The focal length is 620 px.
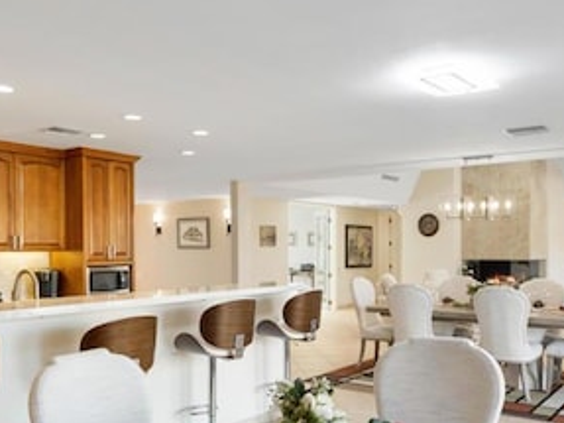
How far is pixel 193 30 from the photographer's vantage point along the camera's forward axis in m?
2.73

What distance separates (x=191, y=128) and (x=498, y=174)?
6.81 metres

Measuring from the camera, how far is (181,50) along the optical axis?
9.83 ft

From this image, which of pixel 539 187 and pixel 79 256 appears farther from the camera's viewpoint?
pixel 539 187

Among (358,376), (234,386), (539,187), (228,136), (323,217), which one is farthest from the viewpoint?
(323,217)

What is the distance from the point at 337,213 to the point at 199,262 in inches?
121

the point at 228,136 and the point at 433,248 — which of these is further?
the point at 433,248

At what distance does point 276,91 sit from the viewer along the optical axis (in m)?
3.79

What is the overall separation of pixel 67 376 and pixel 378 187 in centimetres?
854

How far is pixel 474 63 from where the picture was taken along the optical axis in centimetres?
322

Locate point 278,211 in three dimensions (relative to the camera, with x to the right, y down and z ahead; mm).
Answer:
(-75, 15, 10877)

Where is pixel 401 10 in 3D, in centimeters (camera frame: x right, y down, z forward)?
(47, -79, 252)

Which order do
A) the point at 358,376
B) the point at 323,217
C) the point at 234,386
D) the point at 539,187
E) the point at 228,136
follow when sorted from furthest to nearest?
the point at 323,217, the point at 539,187, the point at 358,376, the point at 228,136, the point at 234,386

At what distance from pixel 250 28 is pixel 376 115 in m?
1.88

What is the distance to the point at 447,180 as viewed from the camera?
11089mm

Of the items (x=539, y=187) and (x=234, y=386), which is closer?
(x=234, y=386)

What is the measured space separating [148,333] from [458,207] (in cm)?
628

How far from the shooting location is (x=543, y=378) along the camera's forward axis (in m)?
5.76

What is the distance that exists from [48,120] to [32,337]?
1.92 m

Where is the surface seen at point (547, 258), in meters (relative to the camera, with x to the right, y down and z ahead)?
(4.25, 0.77, 10.03)

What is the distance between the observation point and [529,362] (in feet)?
17.9

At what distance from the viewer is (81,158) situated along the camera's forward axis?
18.5 ft

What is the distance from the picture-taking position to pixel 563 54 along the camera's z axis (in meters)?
3.07
